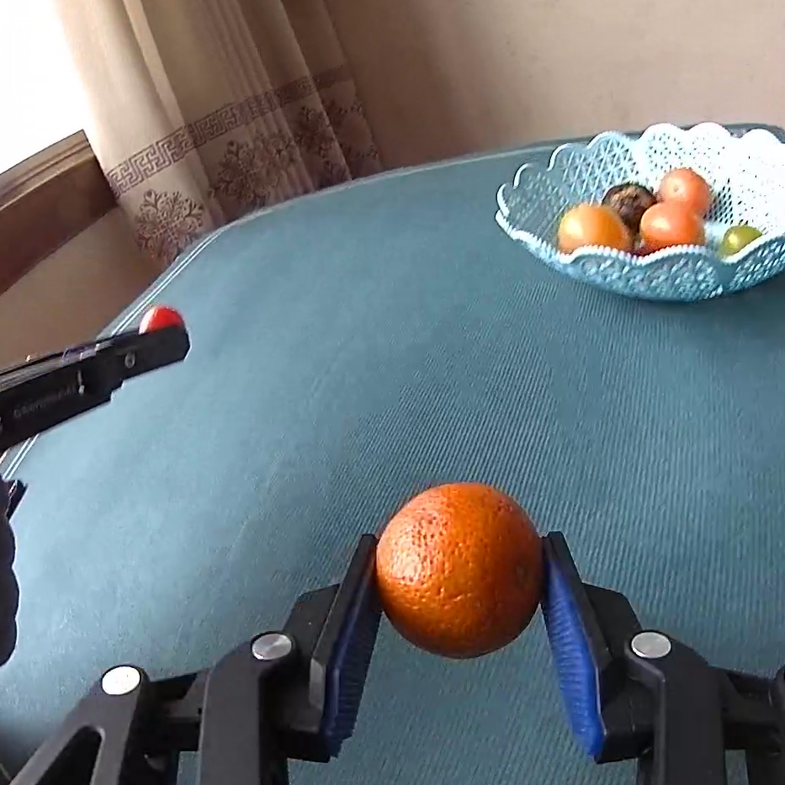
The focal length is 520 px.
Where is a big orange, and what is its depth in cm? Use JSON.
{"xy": [458, 553], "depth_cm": 10.1}
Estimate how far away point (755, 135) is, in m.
0.292
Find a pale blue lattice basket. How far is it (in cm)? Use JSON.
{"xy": [771, 184], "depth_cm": 28.7}
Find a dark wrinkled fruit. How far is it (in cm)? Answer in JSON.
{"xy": [627, 199], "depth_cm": 32.2}
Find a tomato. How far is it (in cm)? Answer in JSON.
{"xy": [683, 184], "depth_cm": 30.7}
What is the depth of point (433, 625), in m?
0.098
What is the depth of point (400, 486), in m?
0.235
